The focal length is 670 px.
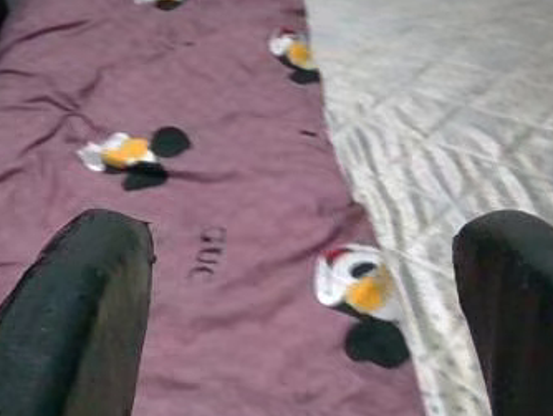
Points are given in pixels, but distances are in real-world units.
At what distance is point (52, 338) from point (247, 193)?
63.6 cm

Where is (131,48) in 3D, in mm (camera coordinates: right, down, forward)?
(-210, -230, 963)

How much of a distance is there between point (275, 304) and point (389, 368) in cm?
10.9

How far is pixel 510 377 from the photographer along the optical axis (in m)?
0.09

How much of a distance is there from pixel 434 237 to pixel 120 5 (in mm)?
668

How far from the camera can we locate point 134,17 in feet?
3.42

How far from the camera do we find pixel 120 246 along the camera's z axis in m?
0.08

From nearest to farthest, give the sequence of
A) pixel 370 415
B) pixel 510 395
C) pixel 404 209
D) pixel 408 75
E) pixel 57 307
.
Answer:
pixel 57 307 → pixel 510 395 → pixel 370 415 → pixel 404 209 → pixel 408 75

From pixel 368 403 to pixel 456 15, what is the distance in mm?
748

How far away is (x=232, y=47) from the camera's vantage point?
3.076 ft

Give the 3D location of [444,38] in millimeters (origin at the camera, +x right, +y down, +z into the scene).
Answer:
(247, -250, 999)

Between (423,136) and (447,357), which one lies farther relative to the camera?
(423,136)

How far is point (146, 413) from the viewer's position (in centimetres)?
48.3

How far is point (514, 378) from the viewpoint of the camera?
8.8 cm

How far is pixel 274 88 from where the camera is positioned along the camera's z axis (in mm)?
867

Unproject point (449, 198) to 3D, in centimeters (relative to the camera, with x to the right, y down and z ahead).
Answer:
(18.0, -1.0, 71.2)

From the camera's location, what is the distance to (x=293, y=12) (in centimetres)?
104.7

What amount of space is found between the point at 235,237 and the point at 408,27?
553 millimetres

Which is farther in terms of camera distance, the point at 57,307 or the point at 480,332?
the point at 480,332

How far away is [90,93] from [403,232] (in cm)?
46.1

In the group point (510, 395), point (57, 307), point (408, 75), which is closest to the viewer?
point (57, 307)

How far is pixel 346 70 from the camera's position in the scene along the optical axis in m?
0.94
